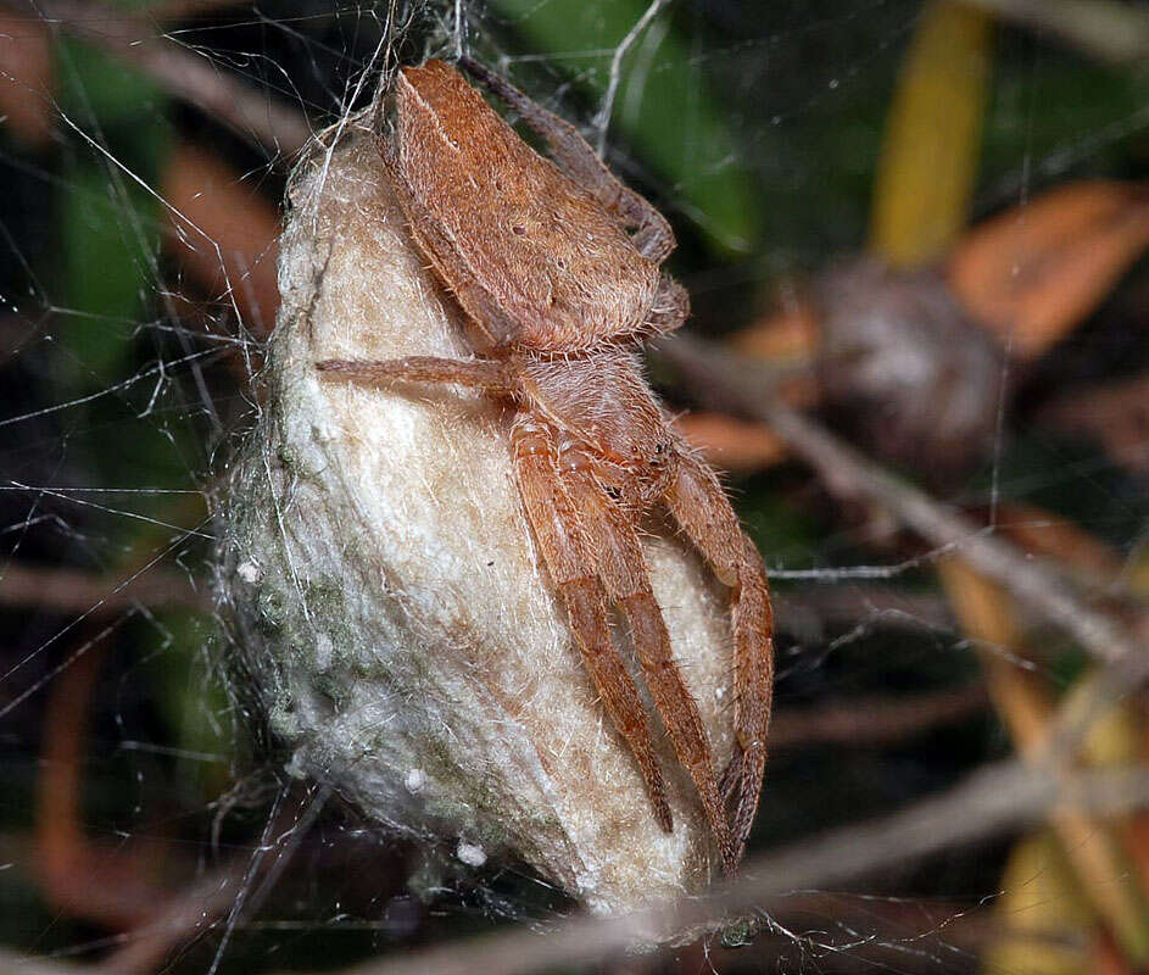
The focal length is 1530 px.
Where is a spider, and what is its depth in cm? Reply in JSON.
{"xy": [578, 400], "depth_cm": 5.9}
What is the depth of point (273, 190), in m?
0.058
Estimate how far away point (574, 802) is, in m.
0.055
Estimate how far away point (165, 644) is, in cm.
7.4
